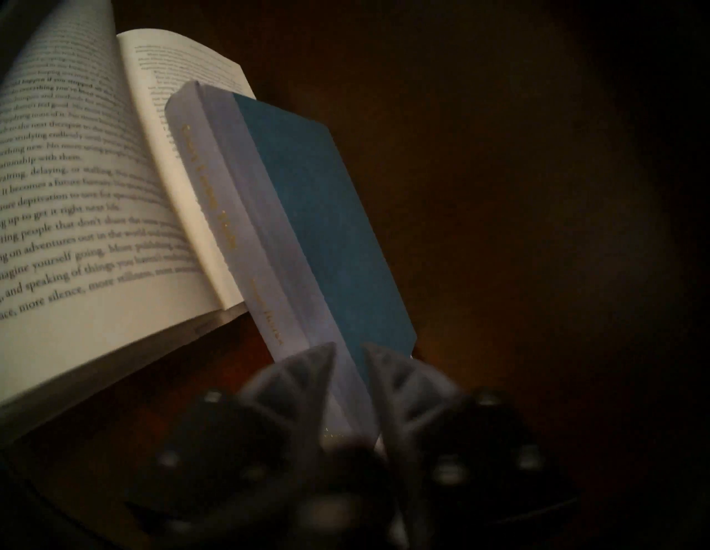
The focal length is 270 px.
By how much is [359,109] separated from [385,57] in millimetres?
53

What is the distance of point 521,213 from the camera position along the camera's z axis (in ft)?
0.704

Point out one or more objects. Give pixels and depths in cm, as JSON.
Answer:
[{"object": "blue hardcover", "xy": [319, 230], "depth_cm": 18.8}]

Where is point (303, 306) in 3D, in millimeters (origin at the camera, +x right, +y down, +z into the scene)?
(-25, 18, 145)

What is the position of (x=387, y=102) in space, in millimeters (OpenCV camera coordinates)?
(35, -158, 236)

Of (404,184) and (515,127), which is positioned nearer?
(515,127)

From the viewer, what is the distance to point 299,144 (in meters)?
0.208

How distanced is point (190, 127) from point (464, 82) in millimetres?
212

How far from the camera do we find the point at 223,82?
8.17 inches

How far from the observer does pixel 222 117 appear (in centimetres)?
14.3

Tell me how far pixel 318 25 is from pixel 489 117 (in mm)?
198

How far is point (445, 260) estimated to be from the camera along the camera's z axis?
255mm

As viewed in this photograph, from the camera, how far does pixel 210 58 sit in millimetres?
206

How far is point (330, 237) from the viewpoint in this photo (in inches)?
7.76

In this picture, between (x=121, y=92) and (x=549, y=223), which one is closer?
(x=121, y=92)

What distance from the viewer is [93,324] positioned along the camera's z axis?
74 mm

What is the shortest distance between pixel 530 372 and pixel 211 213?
305mm
